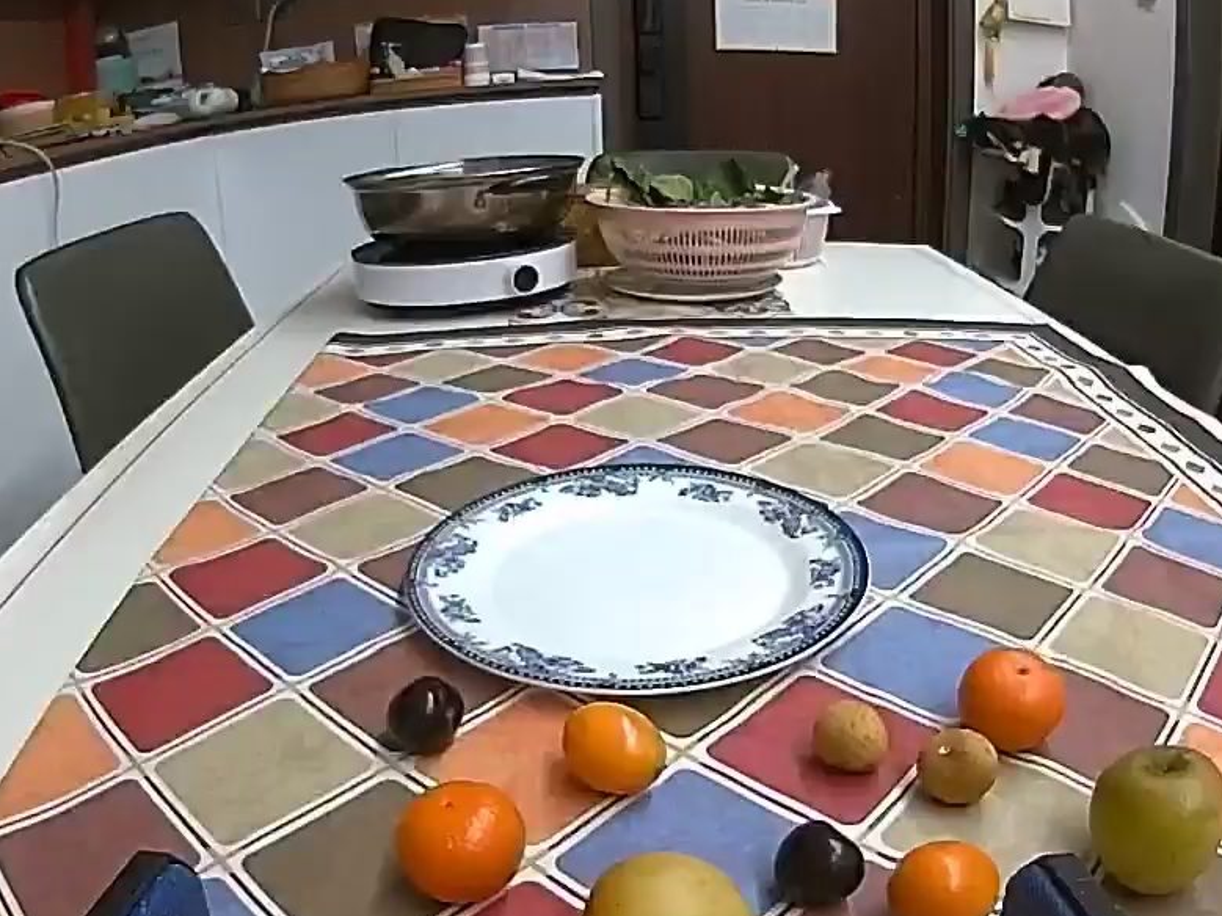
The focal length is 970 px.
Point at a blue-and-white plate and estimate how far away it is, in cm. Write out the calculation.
Pixel: (618, 579)
Endpoints: (405, 579), (866, 579)
Size in pixels = 866 - 405 = 461 px
True size: about 21.6 cm
Depth = focal length * true size / size in pixels = 970 * 21.6 / 461 = 45.4 cm
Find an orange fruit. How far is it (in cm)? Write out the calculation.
Pixel: (461, 835)
Endpoints: (394, 842), (524, 842)
Size in pixels = 524 - 394 = 130 px
True size: about 4.0 cm
Depth = focal length * true size / size in pixels = 970 * 4.0 / 130 = 29.8 cm
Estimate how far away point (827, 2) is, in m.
2.187
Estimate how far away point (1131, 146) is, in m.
1.843
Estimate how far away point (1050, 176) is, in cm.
197.6
